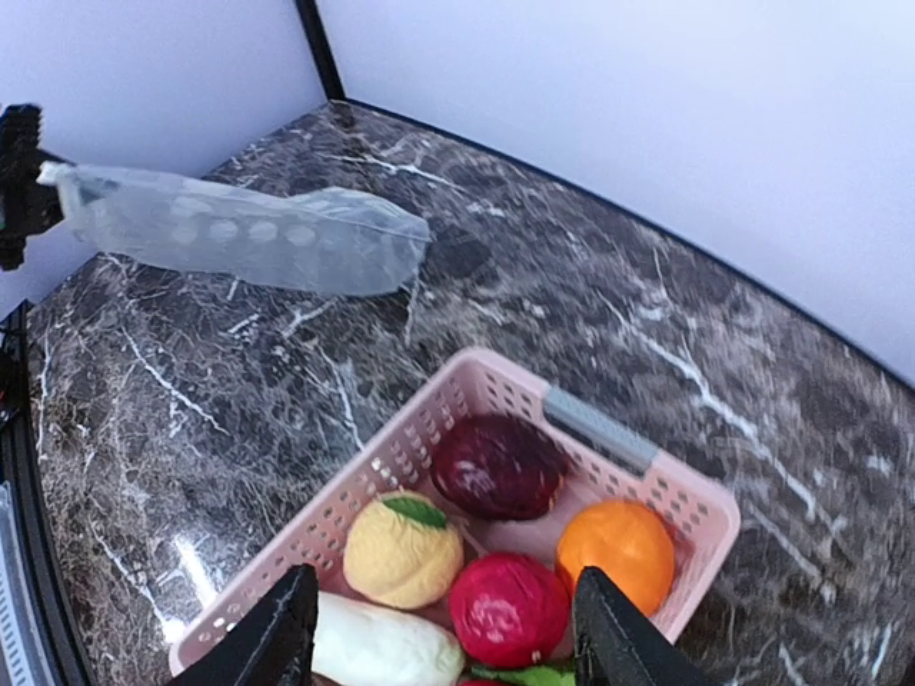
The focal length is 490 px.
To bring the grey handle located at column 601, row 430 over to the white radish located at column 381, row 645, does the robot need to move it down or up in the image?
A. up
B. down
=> B
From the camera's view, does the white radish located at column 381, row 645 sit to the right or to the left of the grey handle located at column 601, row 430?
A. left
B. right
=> A
